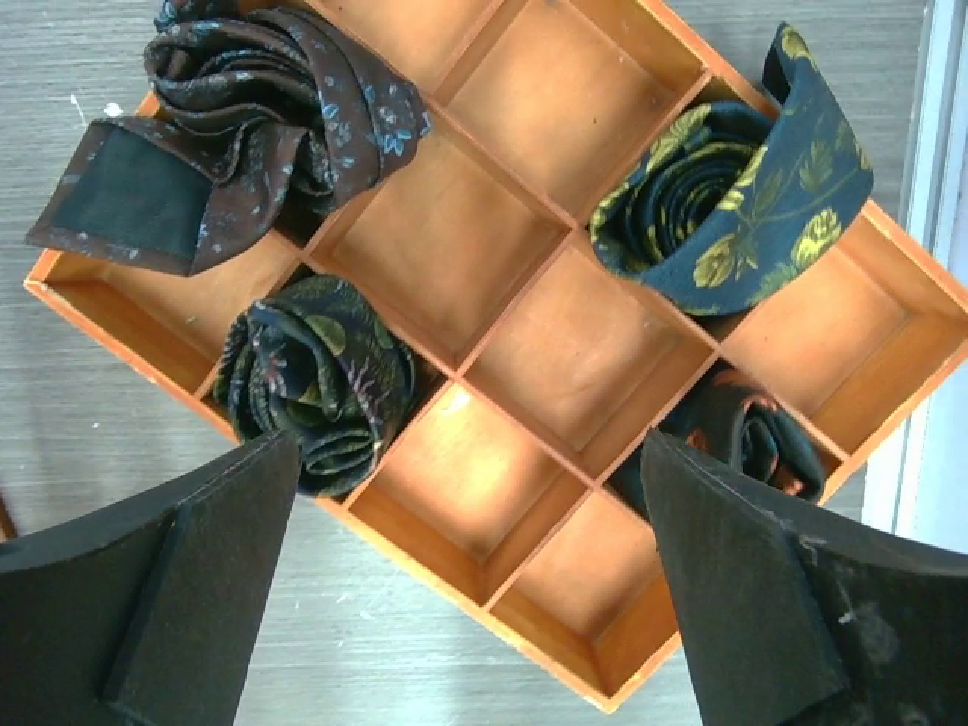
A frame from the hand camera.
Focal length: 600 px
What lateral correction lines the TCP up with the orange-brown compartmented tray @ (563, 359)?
4.8 cm right.
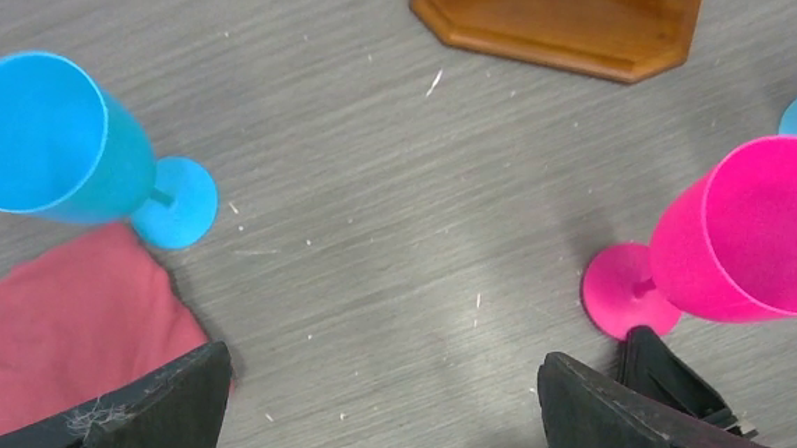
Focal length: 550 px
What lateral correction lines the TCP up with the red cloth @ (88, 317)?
22.6 cm left.
